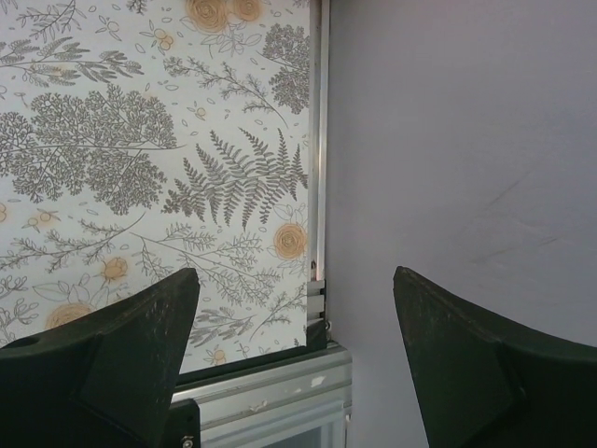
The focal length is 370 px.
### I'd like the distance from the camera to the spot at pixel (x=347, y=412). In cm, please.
Approximately 46.6 centimeters.

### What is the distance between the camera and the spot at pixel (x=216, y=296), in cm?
Approximately 36.6 centimeters.

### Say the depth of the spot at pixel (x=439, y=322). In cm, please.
Approximately 10.0 centimeters.

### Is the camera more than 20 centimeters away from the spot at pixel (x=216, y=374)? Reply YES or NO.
YES.

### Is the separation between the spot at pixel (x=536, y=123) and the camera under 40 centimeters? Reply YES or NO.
YES.

